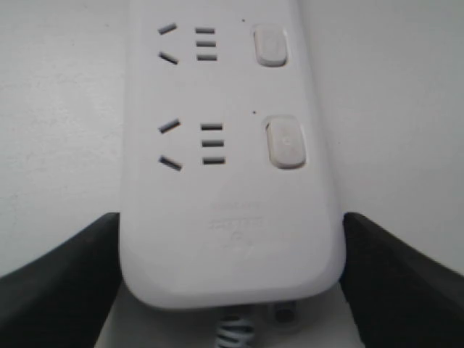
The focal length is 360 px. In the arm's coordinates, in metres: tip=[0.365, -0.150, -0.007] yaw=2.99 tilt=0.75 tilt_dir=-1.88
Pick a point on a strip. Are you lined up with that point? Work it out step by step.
Strip: at (225, 182)
Spot straight below the gripper: (235, 252)
Gap right in the picture ~ -0.005 m
Gap up in the picture ~ 0.021 m
Picture right, in the arm's axes = (cos(yaw), sin(yaw)) = (cos(2.99), sin(2.99)) = (-0.989, 0.151)
Picture up, in the arm's axes = (-sin(yaw), cos(yaw)) = (-0.151, -0.989)
Move = gap right * picture right + gap up * picture up = -0.005 * (-0.989, 0.151) + 0.021 * (-0.151, -0.989) = (0.002, -0.022) m
Target = tip + move = (0.365, -0.150) + (0.002, -0.022) = (0.367, -0.172) m
Length of the move = sqrt(0.002**2 + (-0.022)**2) = 0.022 m
Lined up (within 0.02 m)? 0.022 >= 0.02, so no
